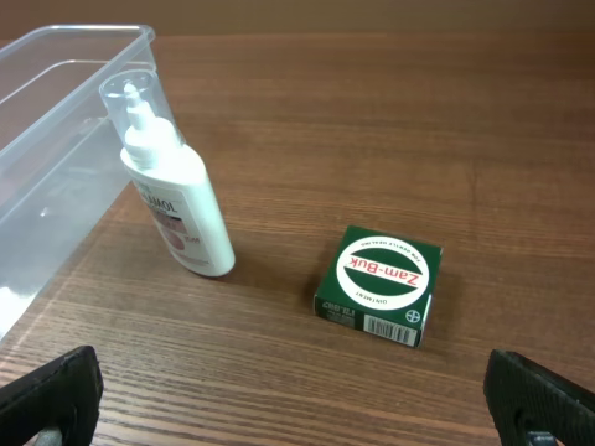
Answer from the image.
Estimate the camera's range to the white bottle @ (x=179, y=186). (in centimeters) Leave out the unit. 22.1
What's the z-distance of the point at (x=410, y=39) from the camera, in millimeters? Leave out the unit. 533
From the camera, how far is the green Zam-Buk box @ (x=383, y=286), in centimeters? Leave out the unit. 24.1
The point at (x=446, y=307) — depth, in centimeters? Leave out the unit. 25.5
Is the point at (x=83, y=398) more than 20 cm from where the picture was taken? no
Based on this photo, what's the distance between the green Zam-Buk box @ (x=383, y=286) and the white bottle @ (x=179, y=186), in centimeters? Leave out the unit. 13.2
